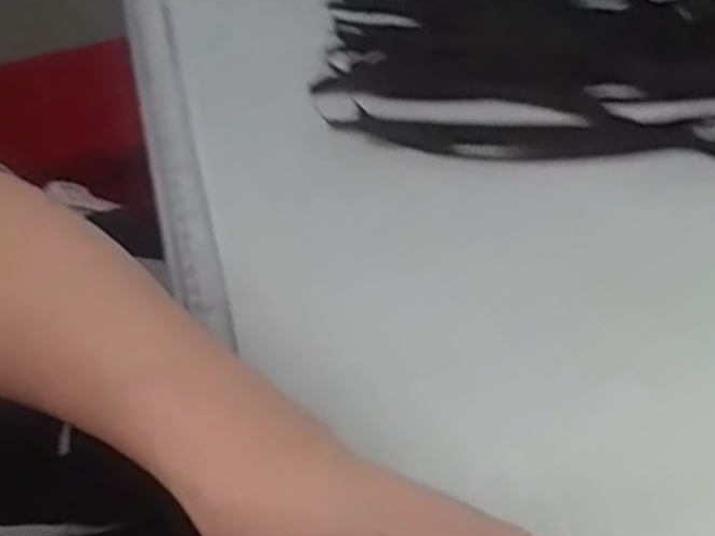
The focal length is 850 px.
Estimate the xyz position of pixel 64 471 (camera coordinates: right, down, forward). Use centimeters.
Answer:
(-21.4, 14.8, 62.3)

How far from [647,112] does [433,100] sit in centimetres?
10.0

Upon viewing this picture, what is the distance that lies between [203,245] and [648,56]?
0.237 meters

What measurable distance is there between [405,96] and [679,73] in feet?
0.441

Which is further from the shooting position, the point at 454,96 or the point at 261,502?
the point at 454,96

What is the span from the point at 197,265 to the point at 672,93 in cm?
24.0

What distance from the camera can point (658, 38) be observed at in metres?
0.426

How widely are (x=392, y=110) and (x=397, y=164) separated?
26mm

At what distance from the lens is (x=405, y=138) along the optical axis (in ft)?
1.330

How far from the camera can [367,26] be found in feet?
1.441

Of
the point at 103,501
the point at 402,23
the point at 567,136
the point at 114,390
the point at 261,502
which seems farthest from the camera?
the point at 103,501

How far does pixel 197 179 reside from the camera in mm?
407

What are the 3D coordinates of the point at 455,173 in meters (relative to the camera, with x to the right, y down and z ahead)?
(0.046, -0.045, 0.403)

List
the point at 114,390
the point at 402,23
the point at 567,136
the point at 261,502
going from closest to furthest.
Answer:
the point at 261,502 → the point at 114,390 → the point at 567,136 → the point at 402,23

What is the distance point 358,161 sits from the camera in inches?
16.05

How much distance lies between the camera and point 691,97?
0.407 m

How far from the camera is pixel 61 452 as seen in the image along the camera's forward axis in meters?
0.624

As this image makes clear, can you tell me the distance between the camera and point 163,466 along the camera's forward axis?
0.802ft

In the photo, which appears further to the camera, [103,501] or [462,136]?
[103,501]

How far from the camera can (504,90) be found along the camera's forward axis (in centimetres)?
41.0

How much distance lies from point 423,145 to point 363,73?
0.051m

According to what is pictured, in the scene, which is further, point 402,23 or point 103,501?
point 103,501

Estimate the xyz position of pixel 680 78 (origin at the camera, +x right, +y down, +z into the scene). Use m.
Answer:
(0.157, -0.092, 0.414)
